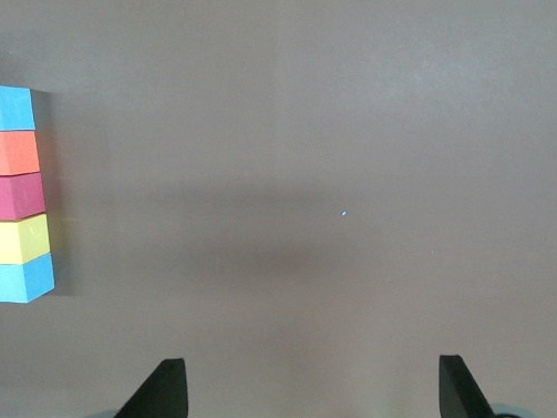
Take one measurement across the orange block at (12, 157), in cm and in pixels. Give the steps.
Physical size ≈ 6.0 cm
Edges: (12, 131), (12, 174)
Apparent size = 174 - 131 = 43 px
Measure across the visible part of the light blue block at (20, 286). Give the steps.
Physical size ≈ 5.6 cm
Edges: (16, 265), (23, 302)
Apparent size = √((23 - 16)² + (302 - 265)²) = 38 px
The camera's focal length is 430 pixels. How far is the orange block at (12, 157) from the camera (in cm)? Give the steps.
Distance = focal length × physical size / apparent size = 430 × 6.0 / 43 = 60.0 cm
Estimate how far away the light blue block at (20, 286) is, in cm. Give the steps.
Distance = focal length × physical size / apparent size = 430 × 5.6 / 38 = 63.4 cm
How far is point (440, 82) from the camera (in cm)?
60.4
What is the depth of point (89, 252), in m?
0.668
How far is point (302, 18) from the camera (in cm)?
59.1
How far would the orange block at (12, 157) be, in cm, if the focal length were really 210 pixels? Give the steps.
Distance = focal length × physical size / apparent size = 210 × 6.0 / 43 = 29.3 cm
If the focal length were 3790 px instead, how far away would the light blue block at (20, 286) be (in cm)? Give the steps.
Distance = focal length × physical size / apparent size = 3790 × 5.6 / 38 = 558.5 cm
